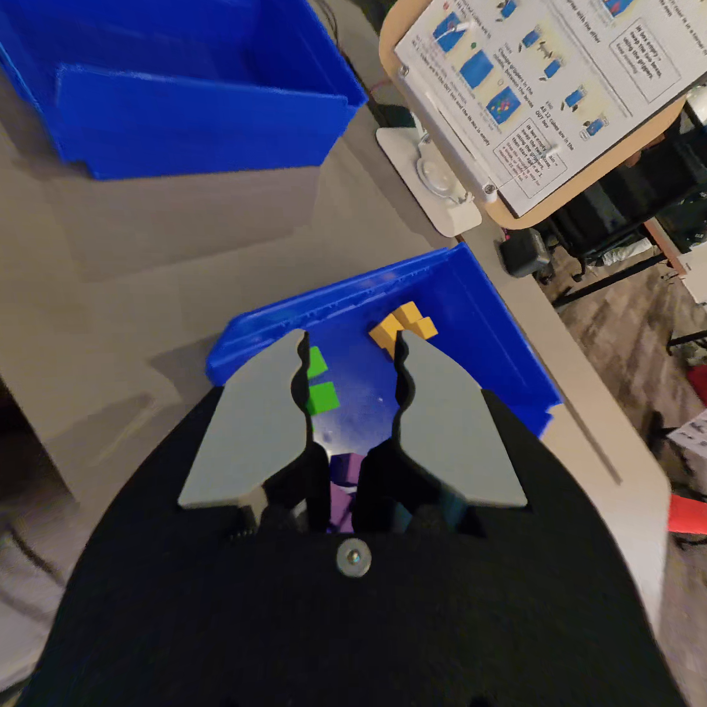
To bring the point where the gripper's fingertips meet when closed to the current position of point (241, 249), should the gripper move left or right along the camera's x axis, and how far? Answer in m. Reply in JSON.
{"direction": "left", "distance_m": 0.118}

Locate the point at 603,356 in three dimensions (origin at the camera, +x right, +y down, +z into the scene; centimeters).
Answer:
(201.4, 2.5, 238.8)

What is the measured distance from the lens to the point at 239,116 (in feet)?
0.89

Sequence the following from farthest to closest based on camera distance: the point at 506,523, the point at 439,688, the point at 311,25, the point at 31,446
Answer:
the point at 311,25 → the point at 31,446 → the point at 506,523 → the point at 439,688

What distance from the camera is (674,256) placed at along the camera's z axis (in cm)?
161.2

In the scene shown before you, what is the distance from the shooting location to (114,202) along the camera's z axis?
0.27 m

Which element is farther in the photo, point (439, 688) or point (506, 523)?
point (506, 523)

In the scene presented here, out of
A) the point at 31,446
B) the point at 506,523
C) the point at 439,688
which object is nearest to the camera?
the point at 439,688

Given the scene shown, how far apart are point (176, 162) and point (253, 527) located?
0.35 metres

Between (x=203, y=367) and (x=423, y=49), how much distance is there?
48.6cm

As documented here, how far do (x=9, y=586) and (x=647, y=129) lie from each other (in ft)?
2.65

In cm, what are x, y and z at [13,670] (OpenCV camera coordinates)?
(-28.8, 26.9, 25.1)

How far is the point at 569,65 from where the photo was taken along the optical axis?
0.36 metres

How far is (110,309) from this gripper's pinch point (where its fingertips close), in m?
0.22

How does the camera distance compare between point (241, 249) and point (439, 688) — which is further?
point (241, 249)

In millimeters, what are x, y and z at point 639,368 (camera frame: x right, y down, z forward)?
(2571, 137, 2664)

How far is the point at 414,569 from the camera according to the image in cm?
4.9

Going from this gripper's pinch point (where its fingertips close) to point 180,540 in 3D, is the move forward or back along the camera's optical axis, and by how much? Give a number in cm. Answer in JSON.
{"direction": "back", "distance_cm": 8.9}

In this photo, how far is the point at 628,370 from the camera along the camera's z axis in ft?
8.29

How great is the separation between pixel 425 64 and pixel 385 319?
1.153ft

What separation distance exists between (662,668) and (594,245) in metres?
2.27

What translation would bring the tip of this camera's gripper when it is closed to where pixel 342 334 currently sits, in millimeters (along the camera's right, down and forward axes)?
(-13, -13, 193)

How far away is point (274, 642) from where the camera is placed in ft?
0.14

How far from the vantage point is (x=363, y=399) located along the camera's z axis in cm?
32.3

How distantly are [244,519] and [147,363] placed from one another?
226 millimetres

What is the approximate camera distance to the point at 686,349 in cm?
356.9

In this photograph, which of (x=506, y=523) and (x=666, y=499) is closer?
(x=506, y=523)
